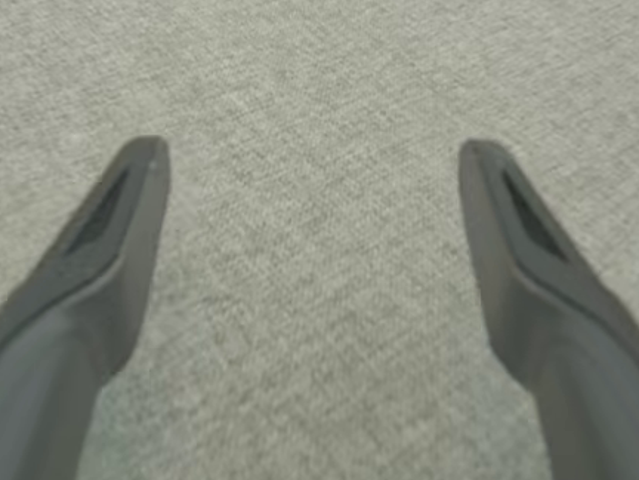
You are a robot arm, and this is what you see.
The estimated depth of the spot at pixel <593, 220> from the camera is 14.4 centimetres.
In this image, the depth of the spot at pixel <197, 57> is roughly 16.2 centimetres.
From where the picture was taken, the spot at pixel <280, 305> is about 11.9 centimetres away.
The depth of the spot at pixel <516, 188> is 9.6 centimetres.
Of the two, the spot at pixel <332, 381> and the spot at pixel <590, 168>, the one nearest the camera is the spot at pixel <332, 381>.
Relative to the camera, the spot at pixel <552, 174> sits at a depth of 15.1 centimetres.
